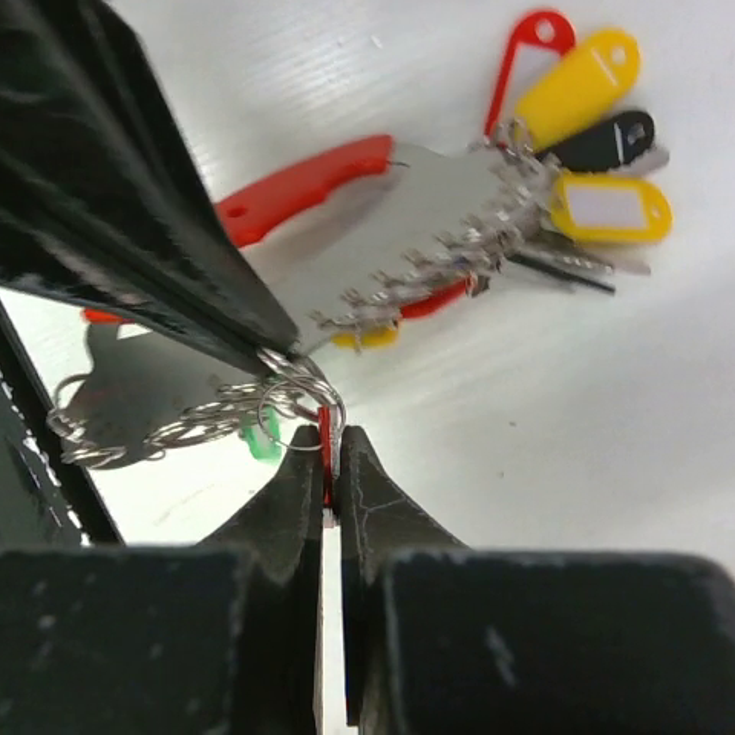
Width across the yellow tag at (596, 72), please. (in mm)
22 millimetres
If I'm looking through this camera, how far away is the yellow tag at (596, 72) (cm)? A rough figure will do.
19 centimetres
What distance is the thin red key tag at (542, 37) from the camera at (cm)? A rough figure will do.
20 centimetres
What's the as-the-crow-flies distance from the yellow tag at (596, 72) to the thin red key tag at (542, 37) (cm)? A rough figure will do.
2 centimetres
